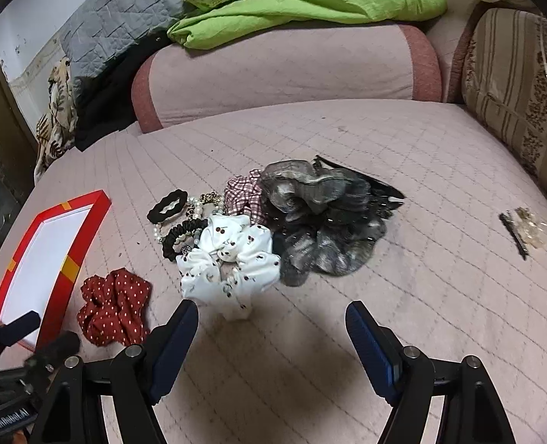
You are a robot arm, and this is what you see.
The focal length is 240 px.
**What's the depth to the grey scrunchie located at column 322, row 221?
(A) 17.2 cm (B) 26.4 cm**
(A) 17.2 cm

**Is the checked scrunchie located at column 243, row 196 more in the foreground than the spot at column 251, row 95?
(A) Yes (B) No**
(A) Yes

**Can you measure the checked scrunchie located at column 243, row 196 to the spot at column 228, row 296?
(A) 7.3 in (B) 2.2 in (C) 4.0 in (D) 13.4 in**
(C) 4.0 in

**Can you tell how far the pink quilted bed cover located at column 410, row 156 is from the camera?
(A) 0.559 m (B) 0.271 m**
(B) 0.271 m

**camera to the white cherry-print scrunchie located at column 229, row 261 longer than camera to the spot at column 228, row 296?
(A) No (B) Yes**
(B) Yes

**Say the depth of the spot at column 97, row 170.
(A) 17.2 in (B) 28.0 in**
(A) 17.2 in

